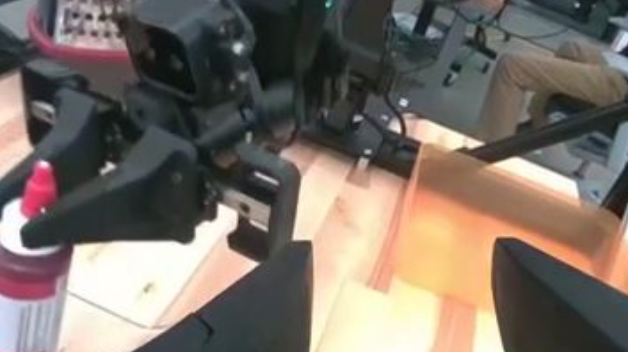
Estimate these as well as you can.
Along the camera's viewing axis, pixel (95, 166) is 32 centimeters out.
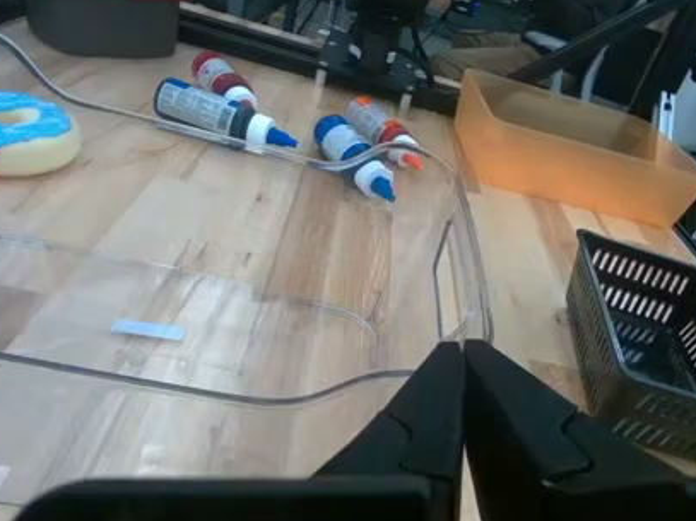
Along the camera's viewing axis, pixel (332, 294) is 36 centimeters out.
